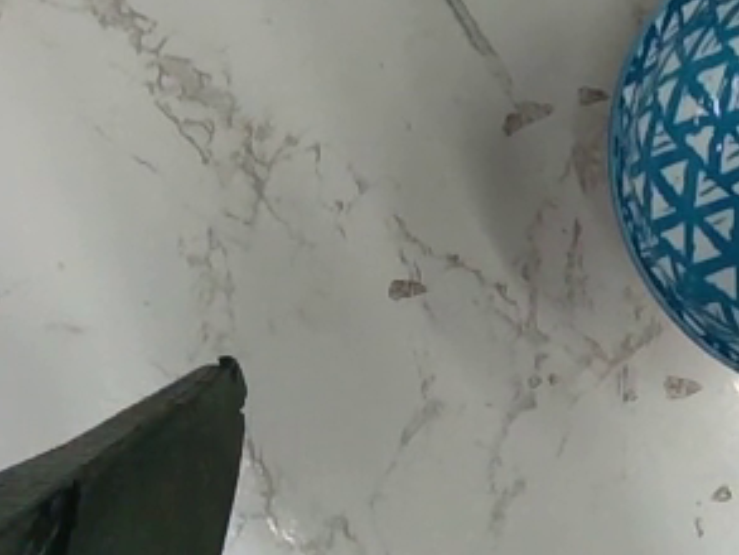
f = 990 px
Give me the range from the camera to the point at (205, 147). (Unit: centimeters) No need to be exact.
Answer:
It's about 29 centimeters away.
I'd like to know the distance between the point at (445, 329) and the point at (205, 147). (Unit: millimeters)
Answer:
Best guess: 85 millimeters.
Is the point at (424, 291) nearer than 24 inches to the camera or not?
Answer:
yep
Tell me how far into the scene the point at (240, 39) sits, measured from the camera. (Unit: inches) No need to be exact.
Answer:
About 11 inches.
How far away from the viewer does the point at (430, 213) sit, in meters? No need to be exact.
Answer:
The point at (430, 213) sits about 0.29 meters away.
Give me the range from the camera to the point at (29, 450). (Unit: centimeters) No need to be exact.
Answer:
28 centimeters.
